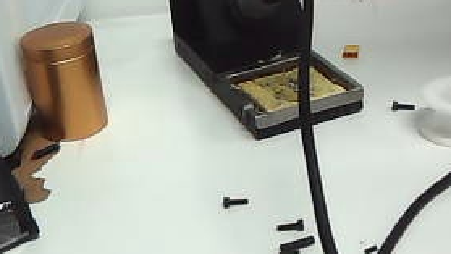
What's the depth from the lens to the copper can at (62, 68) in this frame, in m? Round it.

0.45 meters

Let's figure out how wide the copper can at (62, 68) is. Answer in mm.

44 millimeters

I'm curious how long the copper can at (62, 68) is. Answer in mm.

74 millimeters

